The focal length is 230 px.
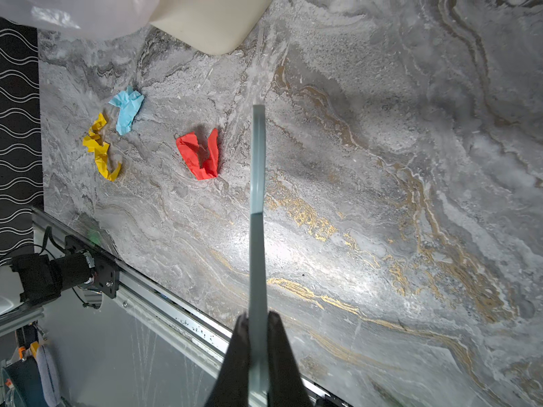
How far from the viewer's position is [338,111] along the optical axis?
24.3cm

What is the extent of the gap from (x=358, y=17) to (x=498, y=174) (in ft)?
0.594

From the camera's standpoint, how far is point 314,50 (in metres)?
0.244

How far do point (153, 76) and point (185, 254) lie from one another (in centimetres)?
27.1

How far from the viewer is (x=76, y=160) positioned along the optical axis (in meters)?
0.470

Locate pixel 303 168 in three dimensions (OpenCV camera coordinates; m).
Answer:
(0.036, -0.038, 0.266)

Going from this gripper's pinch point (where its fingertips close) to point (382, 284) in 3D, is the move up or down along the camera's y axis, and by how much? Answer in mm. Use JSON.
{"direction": "down", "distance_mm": 31}

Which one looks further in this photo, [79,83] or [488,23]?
[79,83]

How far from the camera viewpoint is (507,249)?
204 mm

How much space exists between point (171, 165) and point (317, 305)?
0.284 metres

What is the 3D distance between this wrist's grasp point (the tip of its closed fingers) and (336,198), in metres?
0.186

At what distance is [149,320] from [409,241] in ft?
1.451

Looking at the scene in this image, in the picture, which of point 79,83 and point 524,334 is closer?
point 524,334

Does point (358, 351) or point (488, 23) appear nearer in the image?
point (488, 23)

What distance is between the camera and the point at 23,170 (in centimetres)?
56.0

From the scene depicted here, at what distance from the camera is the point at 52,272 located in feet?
1.342

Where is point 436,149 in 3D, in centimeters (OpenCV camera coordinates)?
(14.7, -4.5, 21.4)

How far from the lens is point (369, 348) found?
0.262 m

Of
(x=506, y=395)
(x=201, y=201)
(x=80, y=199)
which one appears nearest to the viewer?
(x=506, y=395)

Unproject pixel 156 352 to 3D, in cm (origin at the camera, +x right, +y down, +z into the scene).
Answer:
(-21.6, 26.1, 41.9)

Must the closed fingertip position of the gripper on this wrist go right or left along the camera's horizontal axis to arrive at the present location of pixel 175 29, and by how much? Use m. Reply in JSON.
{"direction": "left", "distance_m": 0.087}

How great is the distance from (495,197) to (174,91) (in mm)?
389

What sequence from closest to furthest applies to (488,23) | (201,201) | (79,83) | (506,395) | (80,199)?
1. (488,23)
2. (506,395)
3. (201,201)
4. (79,83)
5. (80,199)

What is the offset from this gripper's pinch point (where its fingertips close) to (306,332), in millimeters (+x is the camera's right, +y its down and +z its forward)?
(50, 102, 196)

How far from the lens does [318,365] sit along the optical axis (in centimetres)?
29.0

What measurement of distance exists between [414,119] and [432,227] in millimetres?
96

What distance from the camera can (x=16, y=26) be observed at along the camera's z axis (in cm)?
48.8
